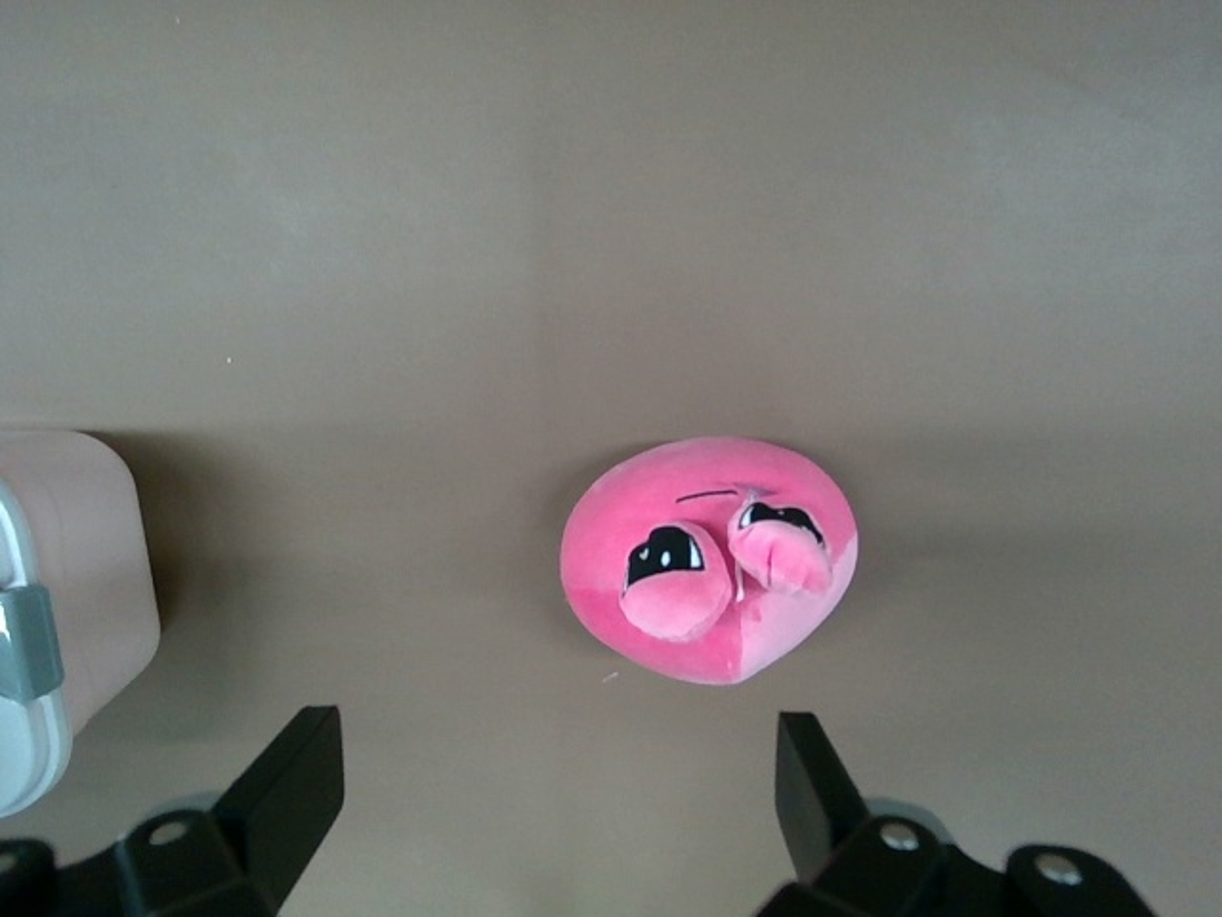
Is the width of the toy under 100 millimeters? Reply YES or NO.
NO
Please say which way the lid must be moved horizontally for it to be centred in this photo.
Right
Relative to the toy, tell me if the lid is right or left in the image.
Left
As seen in the frame, should the lid be carried up or down to reach the toy?
Up
